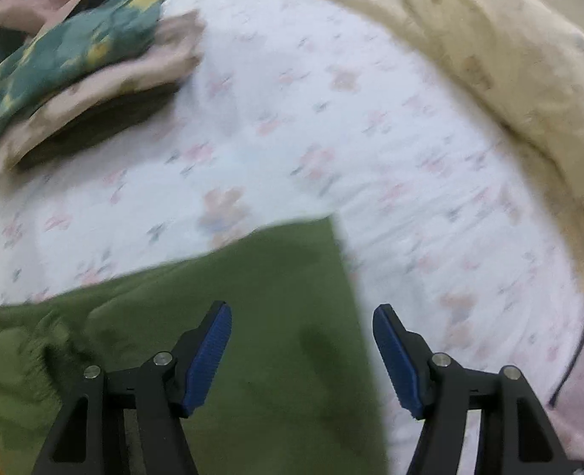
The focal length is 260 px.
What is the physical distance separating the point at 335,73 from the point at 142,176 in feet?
0.956

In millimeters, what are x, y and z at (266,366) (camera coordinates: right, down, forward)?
(-19, 94, 175)

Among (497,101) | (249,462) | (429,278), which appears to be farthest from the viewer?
(497,101)

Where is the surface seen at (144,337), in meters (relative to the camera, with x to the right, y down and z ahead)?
(-0.118, 0.078, 0.173)

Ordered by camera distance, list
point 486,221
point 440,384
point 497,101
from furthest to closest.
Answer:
point 497,101 > point 486,221 > point 440,384

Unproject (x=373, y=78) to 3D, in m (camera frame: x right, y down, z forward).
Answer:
(0.122, -0.241, 0.330)

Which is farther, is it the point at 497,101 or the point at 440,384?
the point at 497,101

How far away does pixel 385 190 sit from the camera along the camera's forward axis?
10.47 inches

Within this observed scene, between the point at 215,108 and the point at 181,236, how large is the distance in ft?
0.536

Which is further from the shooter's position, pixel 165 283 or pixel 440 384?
pixel 165 283

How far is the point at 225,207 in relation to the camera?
248 mm

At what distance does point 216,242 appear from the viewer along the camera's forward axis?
9.33 inches

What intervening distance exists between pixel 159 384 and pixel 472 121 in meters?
0.507

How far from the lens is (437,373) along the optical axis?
0.210ft

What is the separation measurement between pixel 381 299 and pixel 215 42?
424 mm

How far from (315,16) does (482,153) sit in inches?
15.77

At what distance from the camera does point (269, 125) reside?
0.279 metres

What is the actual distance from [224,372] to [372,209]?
20.3 cm

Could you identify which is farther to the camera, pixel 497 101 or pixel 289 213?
pixel 497 101

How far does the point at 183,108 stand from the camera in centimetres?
28.0

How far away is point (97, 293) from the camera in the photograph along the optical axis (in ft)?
0.614

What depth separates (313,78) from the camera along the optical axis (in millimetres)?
312

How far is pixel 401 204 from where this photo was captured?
26.2 centimetres
